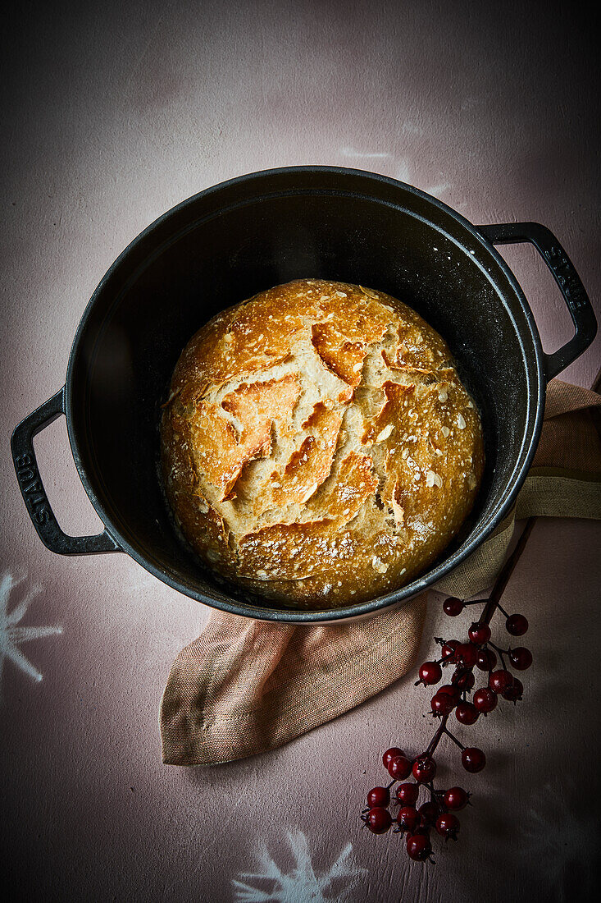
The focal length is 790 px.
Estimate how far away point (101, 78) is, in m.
0.605
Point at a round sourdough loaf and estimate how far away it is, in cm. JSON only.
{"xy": [319, 444], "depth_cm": 42.2}
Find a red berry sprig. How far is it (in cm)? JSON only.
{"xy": [442, 710], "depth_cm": 46.2}
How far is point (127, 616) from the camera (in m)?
0.535
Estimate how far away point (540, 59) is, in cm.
59.2
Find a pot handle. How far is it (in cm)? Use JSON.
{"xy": [38, 490], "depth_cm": 40.6}
